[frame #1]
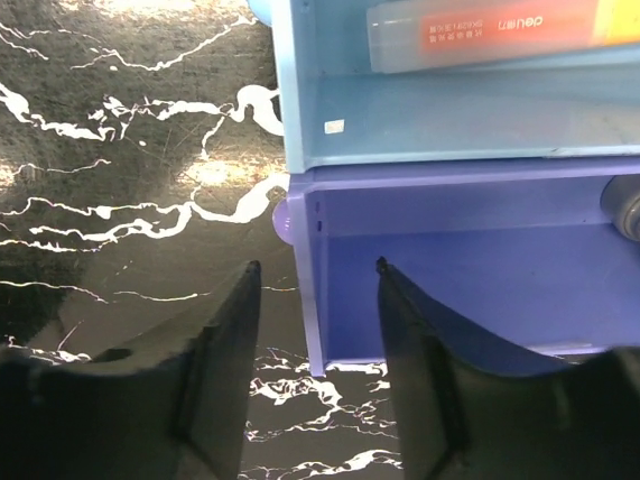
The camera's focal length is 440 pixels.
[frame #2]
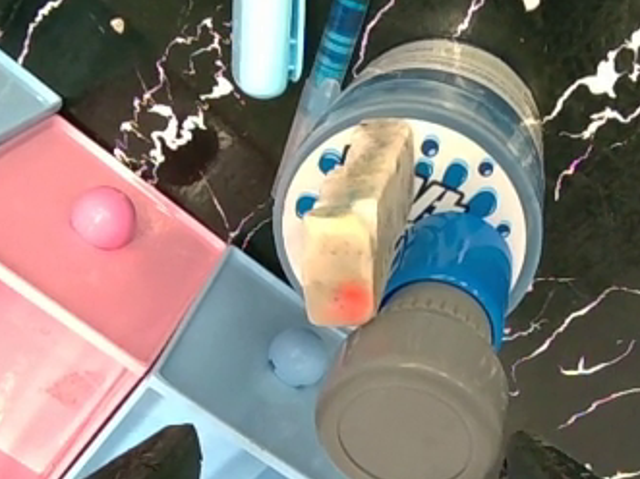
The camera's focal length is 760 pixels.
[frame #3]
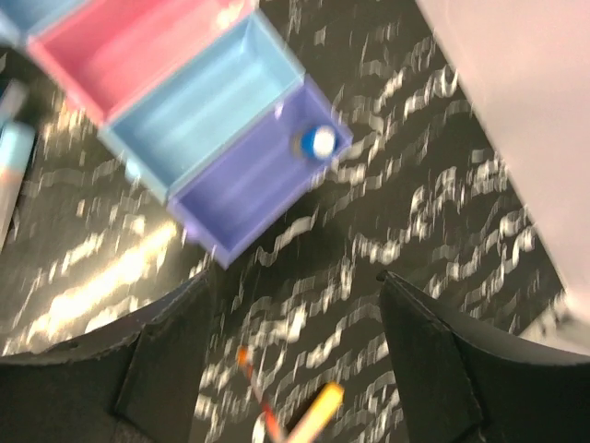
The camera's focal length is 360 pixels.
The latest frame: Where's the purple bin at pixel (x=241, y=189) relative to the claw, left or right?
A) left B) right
A)
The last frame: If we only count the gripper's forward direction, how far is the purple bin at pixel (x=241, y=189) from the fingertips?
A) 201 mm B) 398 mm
A)
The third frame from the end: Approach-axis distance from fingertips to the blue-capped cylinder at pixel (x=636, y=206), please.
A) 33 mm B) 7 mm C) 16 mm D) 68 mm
A)
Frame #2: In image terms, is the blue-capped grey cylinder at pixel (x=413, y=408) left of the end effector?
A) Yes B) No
B)
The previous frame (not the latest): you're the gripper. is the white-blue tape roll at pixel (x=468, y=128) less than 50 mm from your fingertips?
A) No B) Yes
A)
